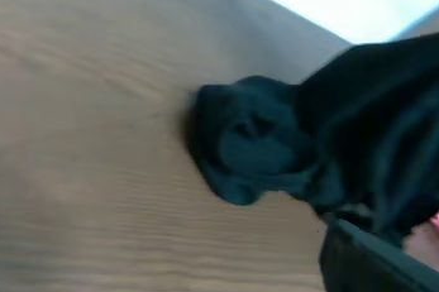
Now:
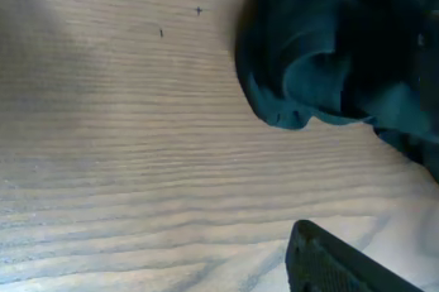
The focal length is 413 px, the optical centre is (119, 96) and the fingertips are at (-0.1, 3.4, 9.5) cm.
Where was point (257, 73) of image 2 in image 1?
[207, 157]
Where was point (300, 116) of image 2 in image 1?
[251, 191]
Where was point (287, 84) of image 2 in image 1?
[224, 151]
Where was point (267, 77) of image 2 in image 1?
[212, 155]
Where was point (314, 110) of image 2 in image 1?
[259, 180]
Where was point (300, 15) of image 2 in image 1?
[224, 104]
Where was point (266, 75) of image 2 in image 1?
[211, 154]
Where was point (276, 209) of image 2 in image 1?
[246, 272]
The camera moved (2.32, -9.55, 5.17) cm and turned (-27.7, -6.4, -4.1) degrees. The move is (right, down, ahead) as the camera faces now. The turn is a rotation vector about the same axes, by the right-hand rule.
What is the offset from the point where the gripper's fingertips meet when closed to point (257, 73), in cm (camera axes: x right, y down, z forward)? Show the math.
In image 1: (207, 157)
Lens distortion: small
Corrected for the turn = (207, 157) rotated by (27.7, 6.4, 4.1) degrees = (265, -41)
Parallax in y = -41 - 73 = -114 px
Pixels from centre = -41 - 96 = -137 px
Depth = (focal length * move down - pixels from centre * move ahead) / parallax = (413 * (-9.55) - (-137) * 5.17) / (-114) = (-3944.15 - (-708.29)) / (-114) = -3235.86 / (-114) = 28.4 cm
Right of the camera = (x - centre x) * depth / focal length = (257 - 119) * 28.4 / 413 = 9.5 cm
Down from the camera = (y - centre y) * depth / focal length = (73 - 96) * 28.4 / 413 = -1.6 cm
From the fingertips = (right, down, depth) - fingertips = (9.5, -1.6, 28.4) - (-0.1, 3.4, 9.5) = (9.6, -5.0, 18.9) cm
Between the fingers? no
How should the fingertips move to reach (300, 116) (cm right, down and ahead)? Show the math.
In image 1: (251, 191)
Lens distortion: small
Corrected for the turn = (251, 191) rotated by (27.7, 6.4, 4.1) degrees = (305, -1)
Parallax in y = -1 - 116 = -117 px
Pixels from centre = -1 - 96 = -97 px
Depth = (focal length * move down - pixels from centre * move ahead) / parallax = (413 * (-9.55) - (-97) * 5.17) / (-117) = (-3944.15 - (-501.49)) / (-117) = -3442.66 / (-117) = 29.4 cm
Right of the camera = (x - centre x) * depth / focal length = (300 - 119) * 29.4 / 413 = 12.9 cm
Down from the camera = (y - centre y) * depth / focal length = (116 - 96) * 29.4 / 413 = 1.4 cm
From the fingertips = (right, down, depth) - fingertips = (12.9, 1.4, 29.4) - (-0.1, 3.4, 9.5) = (13.0, -2.0, 19.9) cm
Between the fingers? no
